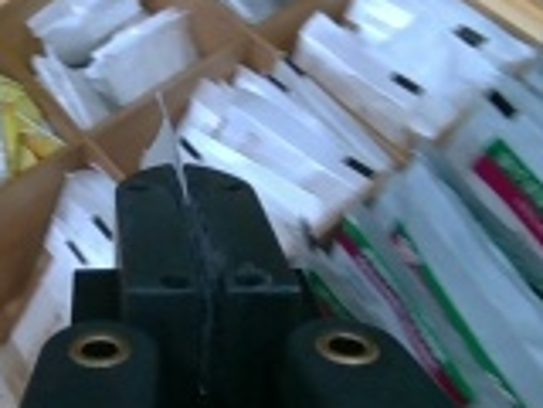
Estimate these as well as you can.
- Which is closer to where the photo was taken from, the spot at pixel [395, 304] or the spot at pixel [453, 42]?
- The spot at pixel [395, 304]
